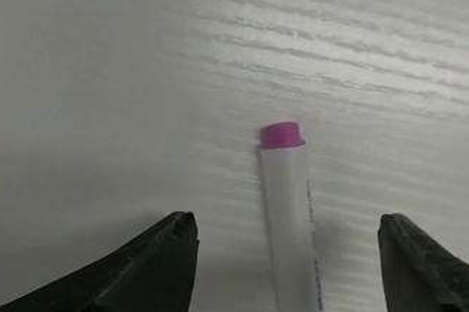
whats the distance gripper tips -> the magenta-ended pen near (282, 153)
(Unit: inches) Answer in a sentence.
I estimate 0.9 inches.
